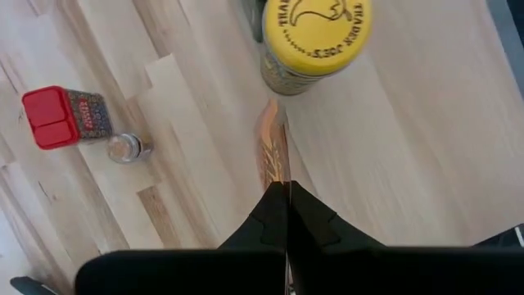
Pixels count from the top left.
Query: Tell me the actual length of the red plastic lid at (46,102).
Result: 6.6 cm
